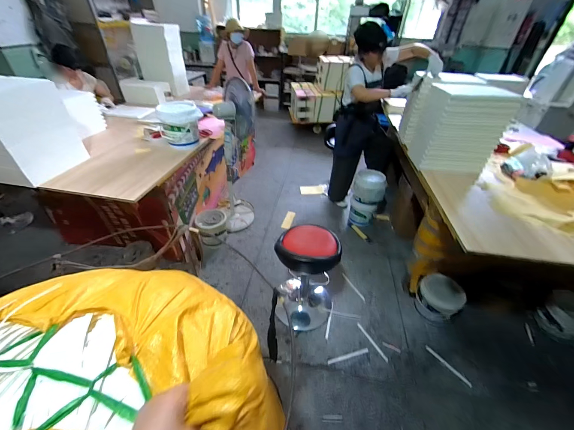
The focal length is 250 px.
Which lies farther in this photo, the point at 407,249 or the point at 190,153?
the point at 407,249

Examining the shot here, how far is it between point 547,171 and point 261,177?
224.3 cm

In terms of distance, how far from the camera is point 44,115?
127.2 cm

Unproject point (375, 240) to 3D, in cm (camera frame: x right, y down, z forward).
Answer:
(74.5, 21.8, 214.4)

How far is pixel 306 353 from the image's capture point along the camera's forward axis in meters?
1.446

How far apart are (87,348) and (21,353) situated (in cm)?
11.2

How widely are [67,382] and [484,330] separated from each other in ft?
5.821

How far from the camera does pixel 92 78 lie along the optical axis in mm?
2185

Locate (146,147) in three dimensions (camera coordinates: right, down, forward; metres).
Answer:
(-0.910, -0.436, 1.655)

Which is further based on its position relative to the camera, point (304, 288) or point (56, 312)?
point (304, 288)

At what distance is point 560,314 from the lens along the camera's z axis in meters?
1.514

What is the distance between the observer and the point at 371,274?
1.885m

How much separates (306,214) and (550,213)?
5.333ft

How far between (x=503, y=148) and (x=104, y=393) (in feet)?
7.451

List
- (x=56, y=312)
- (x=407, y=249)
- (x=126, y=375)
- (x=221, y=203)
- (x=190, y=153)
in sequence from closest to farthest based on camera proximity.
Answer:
(x=126, y=375) < (x=56, y=312) < (x=190, y=153) < (x=407, y=249) < (x=221, y=203)

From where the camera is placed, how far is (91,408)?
1.292 ft

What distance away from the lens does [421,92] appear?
1593 mm

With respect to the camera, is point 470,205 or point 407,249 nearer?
point 470,205

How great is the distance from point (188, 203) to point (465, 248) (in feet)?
5.414

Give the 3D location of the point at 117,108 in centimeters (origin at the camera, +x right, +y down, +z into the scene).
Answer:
(-144.9, -90.7, 217.6)

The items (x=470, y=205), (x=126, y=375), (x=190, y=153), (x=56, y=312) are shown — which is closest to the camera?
(x=126, y=375)

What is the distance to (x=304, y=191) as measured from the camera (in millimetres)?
2714

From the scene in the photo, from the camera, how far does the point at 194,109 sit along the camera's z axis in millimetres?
1622
